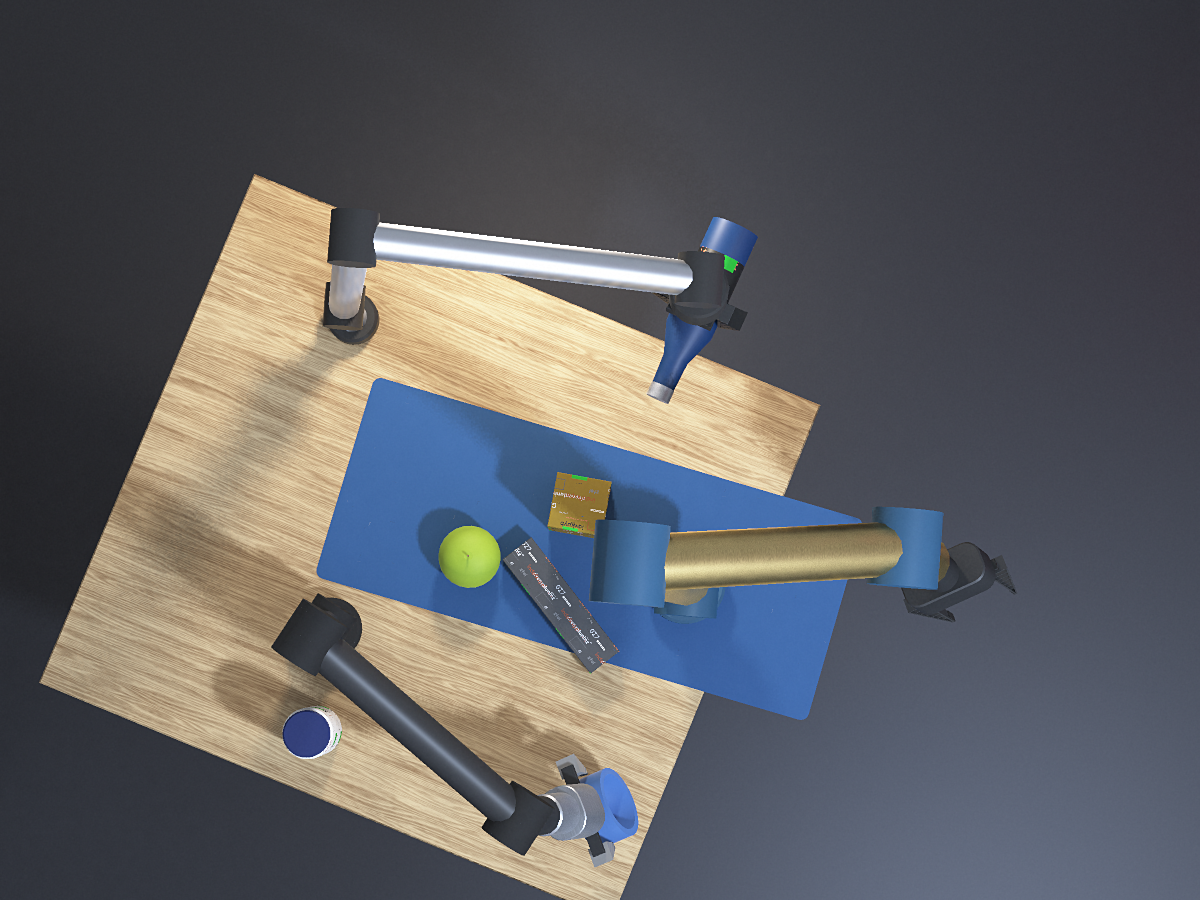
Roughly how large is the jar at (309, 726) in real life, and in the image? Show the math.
Real size ~ 6.5 cm
Opposite edges: (300, 709), (323, 754)
Size in pixels = sqrt((323 - 300)**2 + (754 - 709)**2) = 51 px
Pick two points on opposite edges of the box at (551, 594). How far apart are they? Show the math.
Real size ~ 19.0 cm
Opposite edges: (517, 549), (604, 662)
Size in pixels = sqrt((604 - 517)**2 + (662 - 549)**2) = 143 px
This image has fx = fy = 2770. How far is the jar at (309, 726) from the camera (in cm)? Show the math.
Depth = focal length * real size / size in pixels = 2770 * 6.5 / 51 = 353.0 cm
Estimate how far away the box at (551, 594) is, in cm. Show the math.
Depth = focal length * real size / size in pixels = 2770 * 19.0 / 143 = 368.0 cm
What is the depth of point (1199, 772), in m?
4.48
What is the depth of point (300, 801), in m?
4.47
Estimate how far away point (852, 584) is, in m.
4.50
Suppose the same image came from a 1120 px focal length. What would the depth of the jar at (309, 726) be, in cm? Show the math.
Depth = focal length * real size / size in pixels = 1120 * 6.5 / 51 = 142.7 cm
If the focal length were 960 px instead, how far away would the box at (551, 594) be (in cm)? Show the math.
Depth = focal length * real size / size in pixels = 960 * 19.0 / 143 = 127.6 cm
